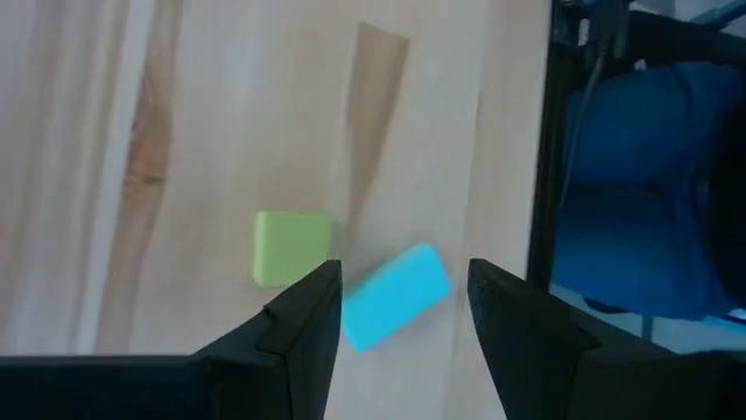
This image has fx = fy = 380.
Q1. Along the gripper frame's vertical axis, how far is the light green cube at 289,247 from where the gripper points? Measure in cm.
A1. down 2.4

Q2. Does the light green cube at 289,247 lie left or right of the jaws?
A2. left

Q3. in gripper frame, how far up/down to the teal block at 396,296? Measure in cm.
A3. down 5.0

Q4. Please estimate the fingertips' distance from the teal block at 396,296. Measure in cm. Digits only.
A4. 8.6

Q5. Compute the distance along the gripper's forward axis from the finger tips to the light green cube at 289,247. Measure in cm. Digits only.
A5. 7.3

